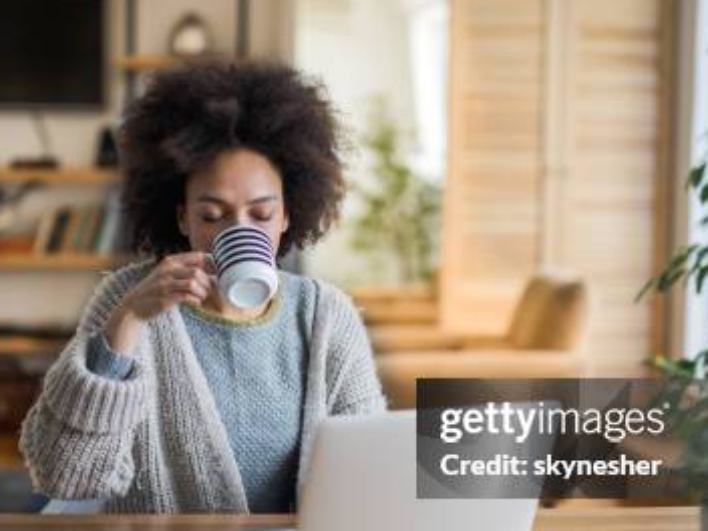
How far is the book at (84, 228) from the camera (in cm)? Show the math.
Endpoints: (91, 205), (80, 251)
True size ≈ 20.6 cm
Size in the image = √((91 - 80)² + (251 - 205)²) = 47 px
Focal length ≈ 1320 px
Depth = focal length × true size / size in the image = 1320 × 20.6 / 47 = 578.6 cm
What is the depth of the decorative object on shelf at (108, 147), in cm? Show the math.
Endpoints: (106, 125), (106, 168)
True size ≈ 19.0 cm
Size in the image = 168 - 125 = 43 px
Depth = focal length × true size / size in the image = 1320 × 19.0 / 43 = 583.3 cm
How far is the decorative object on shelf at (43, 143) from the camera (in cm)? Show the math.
Endpoints: (35, 111), (35, 169)
True size ≈ 25.7 cm
Size in the image = 169 - 111 = 58 px
Depth = focal length × true size / size in the image = 1320 × 25.7 / 58 = 584.9 cm
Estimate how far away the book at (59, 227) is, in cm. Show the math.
Endpoints: (66, 206), (50, 253)
True size ≈ 21.8 cm
Size in the image = √((66 - 50)² + (253 - 206)²) = 50 px
Depth = focal length × true size / size in the image = 1320 × 21.8 / 50 = 575.5 cm
